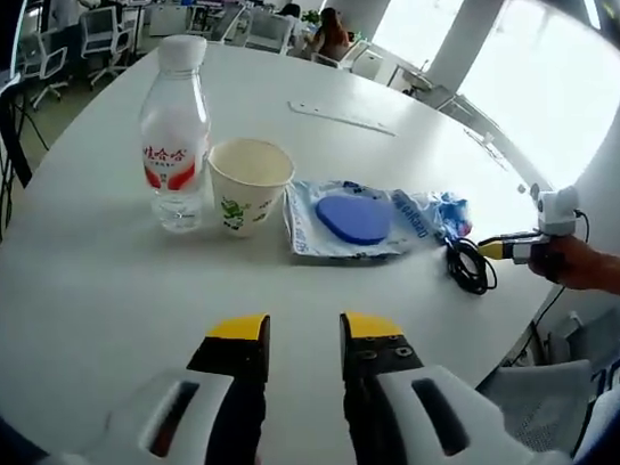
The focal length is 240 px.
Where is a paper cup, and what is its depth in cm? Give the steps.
Position in the image: (251, 171)
Edge pixels: (247, 139), (260, 224)
Apparent span = sqrt((260 - 247)**2 + (224 - 139)**2) = 86 px
Physical span ~ 8.0 cm
Distance from the camera = focal length * physical span / apparent span = 240 * 8.0 / 86 = 22.3 cm
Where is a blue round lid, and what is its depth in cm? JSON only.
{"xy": [358, 220], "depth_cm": 29.0}
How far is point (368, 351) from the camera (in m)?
0.076
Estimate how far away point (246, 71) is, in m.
0.583
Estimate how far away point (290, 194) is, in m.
0.270
